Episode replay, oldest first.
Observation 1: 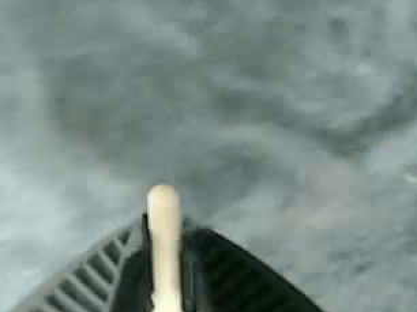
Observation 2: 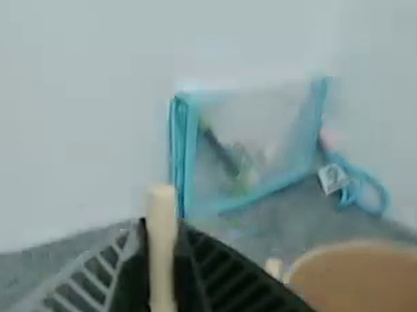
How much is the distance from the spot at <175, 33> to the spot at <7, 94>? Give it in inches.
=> 5.9 inches
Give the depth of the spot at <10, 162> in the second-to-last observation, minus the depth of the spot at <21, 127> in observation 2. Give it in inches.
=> -13.3 inches
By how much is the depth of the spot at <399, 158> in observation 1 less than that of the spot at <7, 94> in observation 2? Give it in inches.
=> 12.4 inches
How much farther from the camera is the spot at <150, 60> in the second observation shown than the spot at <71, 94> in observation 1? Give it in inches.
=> 15.7 inches
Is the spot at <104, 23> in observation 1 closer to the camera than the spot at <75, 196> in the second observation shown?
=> yes
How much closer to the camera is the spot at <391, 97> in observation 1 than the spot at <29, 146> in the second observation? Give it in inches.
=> 13.9 inches
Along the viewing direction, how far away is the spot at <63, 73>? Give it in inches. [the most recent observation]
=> 18.0 inches
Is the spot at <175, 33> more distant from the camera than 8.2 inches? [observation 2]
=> yes
